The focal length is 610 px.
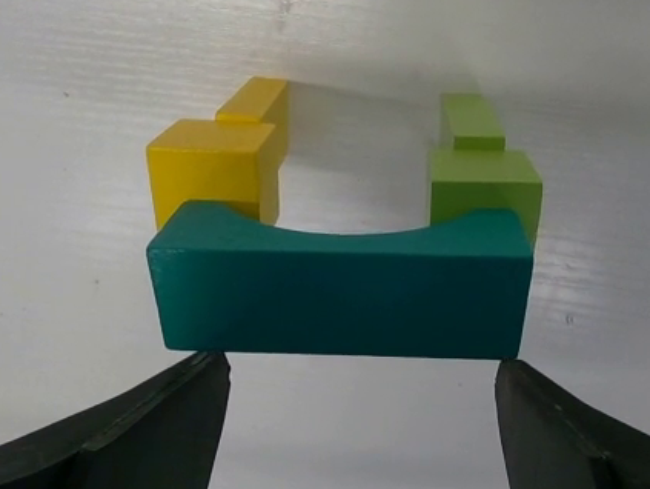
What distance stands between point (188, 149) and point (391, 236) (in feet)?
0.164

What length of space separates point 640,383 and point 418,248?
173 millimetres

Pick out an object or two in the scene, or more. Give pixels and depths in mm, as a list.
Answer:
- yellow post (206, 171): 139 mm
- lime-green post (487, 188): 131 mm
- teal arch (337, 296): 119 mm

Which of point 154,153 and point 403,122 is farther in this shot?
point 403,122

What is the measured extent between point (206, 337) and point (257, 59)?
10.8 cm

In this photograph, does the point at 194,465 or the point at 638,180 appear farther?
the point at 638,180

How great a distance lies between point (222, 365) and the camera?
147mm

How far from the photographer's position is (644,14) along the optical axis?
18.0 centimetres

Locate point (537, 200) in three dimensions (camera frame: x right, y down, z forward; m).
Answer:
(0.047, -0.010, 0.131)

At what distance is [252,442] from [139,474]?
0.596 ft

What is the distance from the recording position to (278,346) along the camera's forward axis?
12.5cm

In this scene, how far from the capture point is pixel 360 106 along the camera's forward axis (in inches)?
7.99

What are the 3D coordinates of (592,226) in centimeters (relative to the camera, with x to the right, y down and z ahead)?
(9.6, -0.7, 21.0)

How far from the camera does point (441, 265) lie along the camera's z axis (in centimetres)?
11.4

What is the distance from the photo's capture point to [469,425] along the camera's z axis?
254 millimetres

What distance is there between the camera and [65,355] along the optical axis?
0.859ft

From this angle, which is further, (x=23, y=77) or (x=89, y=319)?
(x=89, y=319)

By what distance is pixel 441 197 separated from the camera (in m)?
0.134
